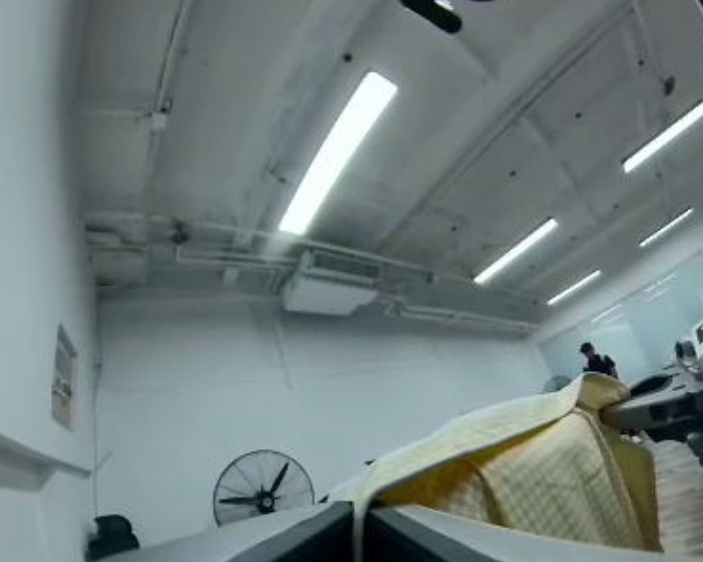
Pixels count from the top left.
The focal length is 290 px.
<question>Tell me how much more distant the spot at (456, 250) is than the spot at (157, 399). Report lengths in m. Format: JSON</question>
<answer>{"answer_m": 2.47}</answer>
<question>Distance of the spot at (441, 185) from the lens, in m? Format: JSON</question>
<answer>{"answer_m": 3.04}</answer>
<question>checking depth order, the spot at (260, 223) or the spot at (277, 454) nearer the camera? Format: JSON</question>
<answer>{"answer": "spot at (277, 454)"}</answer>
